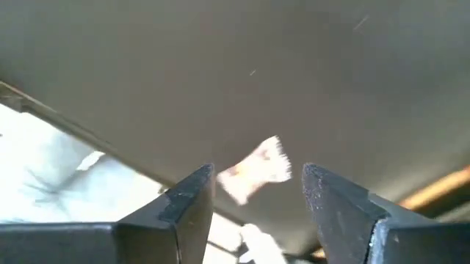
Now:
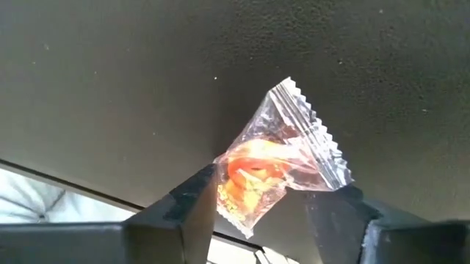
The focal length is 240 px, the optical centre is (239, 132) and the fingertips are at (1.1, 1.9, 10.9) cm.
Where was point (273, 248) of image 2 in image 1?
[258, 225]
